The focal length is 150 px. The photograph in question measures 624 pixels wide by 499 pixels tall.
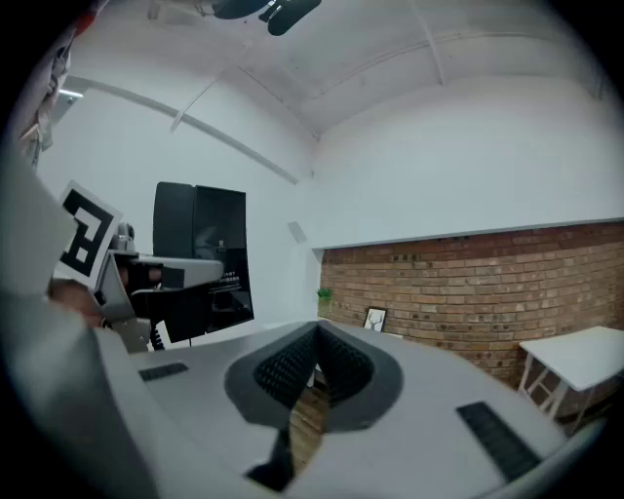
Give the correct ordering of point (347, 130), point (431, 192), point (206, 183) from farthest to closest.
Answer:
1. point (347, 130)
2. point (206, 183)
3. point (431, 192)

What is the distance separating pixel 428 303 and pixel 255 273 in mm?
1265

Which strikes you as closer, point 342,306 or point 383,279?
point 383,279

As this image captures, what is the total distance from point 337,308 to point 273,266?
680mm

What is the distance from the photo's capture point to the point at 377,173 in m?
1.05

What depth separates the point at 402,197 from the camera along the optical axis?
0.90 meters

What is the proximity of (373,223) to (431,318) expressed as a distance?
763 millimetres

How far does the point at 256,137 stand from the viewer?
112.7cm

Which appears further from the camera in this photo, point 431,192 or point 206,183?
point 206,183

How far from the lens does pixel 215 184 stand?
3.036 feet

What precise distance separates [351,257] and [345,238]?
212 millimetres

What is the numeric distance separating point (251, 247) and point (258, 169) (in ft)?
2.38

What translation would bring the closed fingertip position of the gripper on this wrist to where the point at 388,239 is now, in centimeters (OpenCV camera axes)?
(50.0, -11.4, 82.7)

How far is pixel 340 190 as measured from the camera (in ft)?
4.18

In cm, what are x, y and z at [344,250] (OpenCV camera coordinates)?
(26.8, 2.5, 133.7)

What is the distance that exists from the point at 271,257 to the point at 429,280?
1.22 m

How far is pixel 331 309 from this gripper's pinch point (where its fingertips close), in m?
1.31

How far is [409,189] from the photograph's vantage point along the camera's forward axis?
867 millimetres

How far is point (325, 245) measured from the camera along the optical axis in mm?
1295

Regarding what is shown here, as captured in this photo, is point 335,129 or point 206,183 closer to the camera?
point 206,183

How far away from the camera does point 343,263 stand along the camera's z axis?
1.32 m

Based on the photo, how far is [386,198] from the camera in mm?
976

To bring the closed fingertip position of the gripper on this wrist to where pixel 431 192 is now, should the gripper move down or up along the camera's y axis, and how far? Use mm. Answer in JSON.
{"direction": "up", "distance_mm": 409}

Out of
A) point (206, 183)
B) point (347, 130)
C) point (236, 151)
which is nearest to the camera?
point (206, 183)

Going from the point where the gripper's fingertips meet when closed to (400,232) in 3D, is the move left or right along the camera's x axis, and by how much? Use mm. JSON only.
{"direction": "right", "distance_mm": 563}

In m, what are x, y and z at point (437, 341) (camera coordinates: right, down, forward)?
(0.781, 0.601, 0.687)

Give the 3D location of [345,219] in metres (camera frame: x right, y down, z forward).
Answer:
(0.249, -0.236, 1.190)
